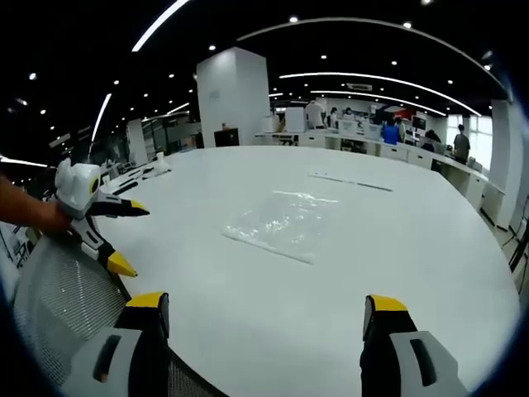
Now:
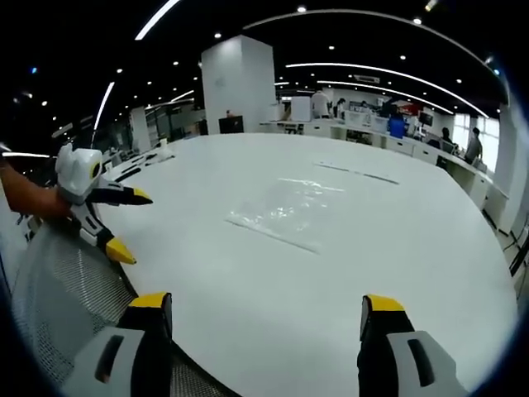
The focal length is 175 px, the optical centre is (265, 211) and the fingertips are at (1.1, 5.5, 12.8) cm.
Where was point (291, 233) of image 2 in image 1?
[286, 245]
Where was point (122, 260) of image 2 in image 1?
[123, 273]
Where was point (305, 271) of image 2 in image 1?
[300, 283]
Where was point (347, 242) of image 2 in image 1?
[342, 252]
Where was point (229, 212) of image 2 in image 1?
[225, 227]
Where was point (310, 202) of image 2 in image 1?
[305, 214]
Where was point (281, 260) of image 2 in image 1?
[277, 273]
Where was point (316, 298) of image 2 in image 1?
[311, 309]
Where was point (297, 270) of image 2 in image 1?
[292, 281]
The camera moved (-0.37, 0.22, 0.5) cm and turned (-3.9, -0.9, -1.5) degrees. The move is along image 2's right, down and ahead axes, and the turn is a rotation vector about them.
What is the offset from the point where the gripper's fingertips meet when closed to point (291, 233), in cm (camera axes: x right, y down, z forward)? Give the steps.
Same point in image 1: (286, 245)
Lens distortion: small
With the camera's turn undone = (286, 245) rotated by (3.9, 0.9, 1.5) degrees = (288, 233)
Shift in x = 288 - 291 = -3 px, too small to triangulate
Depth ≈ 27.3 cm
Right of the camera = (x - centre x) * depth / focal length = (291 - 265) * 27.3 / 175 = 4.1 cm
Down from the camera = (y - centre y) * depth / focal length = (233 - 211) * 27.3 / 175 = 3.4 cm
From the fingertips = (right, down, depth) - fingertips = (4.1, 3.4, 27.3) - (1.1, 5.5, 12.8) = (3.0, -2.1, 14.5) cm
If I closed now, would that point be between the fingertips? no
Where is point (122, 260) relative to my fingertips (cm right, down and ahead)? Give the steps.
Same point in image 1: (123, 273)
Lens distortion: too large to triangulate
Depth ≈ 17.2 cm
Right of the camera ≈ -19.4 cm
Down from the camera ≈ 6.6 cm
From the fingertips = (right, down, depth) - fingertips = (-19.4, 6.6, 17.2) - (1.1, 5.5, 12.8) = (-20.5, 1.1, 4.4) cm
If I closed now, would that point be between the fingertips? no
